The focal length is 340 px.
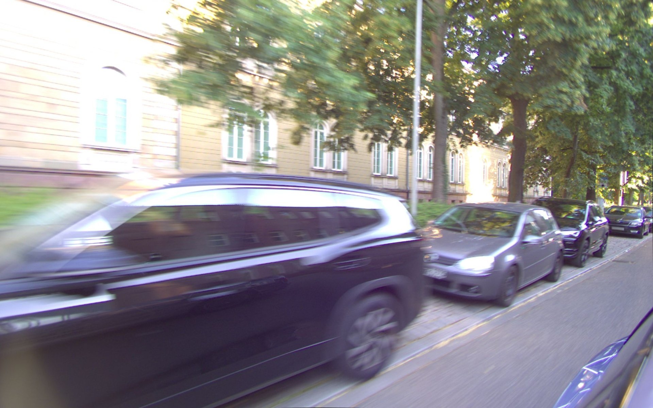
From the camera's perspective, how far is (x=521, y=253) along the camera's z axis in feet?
16.6

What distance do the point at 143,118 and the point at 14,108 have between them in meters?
4.33

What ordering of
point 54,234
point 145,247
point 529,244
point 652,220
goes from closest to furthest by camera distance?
point 54,234, point 145,247, point 529,244, point 652,220

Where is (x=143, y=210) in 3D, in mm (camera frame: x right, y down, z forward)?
(-985, 55, 1859)

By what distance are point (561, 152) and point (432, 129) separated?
1842 cm

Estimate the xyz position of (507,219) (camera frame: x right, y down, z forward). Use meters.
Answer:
(4.06, 0.41, 7.41)

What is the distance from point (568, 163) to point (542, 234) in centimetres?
2363

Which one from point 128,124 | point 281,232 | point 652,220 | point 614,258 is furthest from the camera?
point 652,220

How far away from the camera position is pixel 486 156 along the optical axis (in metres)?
40.9

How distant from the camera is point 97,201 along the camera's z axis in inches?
74.7

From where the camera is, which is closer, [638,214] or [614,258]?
[614,258]

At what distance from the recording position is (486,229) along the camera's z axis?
5.69 meters

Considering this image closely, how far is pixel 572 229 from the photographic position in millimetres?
8045

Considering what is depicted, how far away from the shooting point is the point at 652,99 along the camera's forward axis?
458 inches

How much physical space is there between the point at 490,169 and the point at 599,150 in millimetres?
20501

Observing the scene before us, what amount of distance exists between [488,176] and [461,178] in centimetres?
641

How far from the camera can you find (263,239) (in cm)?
376

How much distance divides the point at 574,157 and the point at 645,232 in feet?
23.1

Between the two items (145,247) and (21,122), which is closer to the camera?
(145,247)

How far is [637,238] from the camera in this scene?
48.7 feet

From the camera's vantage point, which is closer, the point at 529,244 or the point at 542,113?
the point at 529,244

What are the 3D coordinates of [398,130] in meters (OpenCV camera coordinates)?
(3.56, -3.13, 15.80)

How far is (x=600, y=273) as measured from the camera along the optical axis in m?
7.51
